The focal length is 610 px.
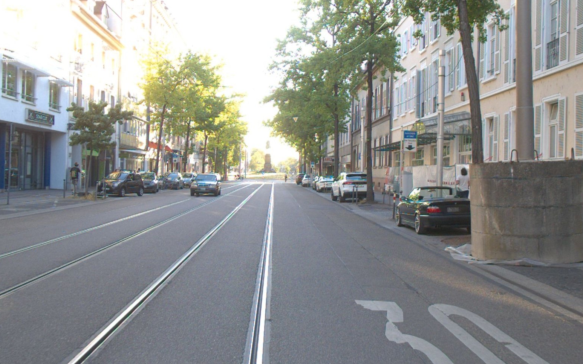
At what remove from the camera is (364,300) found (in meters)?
7.37

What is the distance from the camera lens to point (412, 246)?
44.1ft

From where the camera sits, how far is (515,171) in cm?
1146

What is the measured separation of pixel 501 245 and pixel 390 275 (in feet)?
10.3

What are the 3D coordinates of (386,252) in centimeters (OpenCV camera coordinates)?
(190, 134, 1232)

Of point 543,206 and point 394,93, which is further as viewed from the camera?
point 394,93

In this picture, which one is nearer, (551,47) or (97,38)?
(551,47)

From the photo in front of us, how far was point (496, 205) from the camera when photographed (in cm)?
1178

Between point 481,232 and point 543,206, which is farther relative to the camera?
point 481,232

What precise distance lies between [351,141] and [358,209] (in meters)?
46.2

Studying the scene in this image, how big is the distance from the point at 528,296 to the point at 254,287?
366 centimetres

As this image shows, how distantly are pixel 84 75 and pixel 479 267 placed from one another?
37861 mm

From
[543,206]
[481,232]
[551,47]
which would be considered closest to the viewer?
[543,206]

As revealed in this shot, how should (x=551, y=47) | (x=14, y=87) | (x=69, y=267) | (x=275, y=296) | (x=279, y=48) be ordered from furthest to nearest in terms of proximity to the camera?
(x=279, y=48), (x=14, y=87), (x=551, y=47), (x=69, y=267), (x=275, y=296)

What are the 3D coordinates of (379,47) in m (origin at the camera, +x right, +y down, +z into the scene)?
(4.26, -6.24, 29.53)

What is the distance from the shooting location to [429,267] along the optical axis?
10480 mm

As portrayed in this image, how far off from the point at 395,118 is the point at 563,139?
89.3 feet

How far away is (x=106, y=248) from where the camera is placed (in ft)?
37.9

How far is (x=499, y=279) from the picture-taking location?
9579mm

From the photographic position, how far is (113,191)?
36.1 meters

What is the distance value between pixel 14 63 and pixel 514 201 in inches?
1052

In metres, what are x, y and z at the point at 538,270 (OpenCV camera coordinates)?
(4.25, 1.45, 10.58)

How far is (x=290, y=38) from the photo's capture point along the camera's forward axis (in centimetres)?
5164
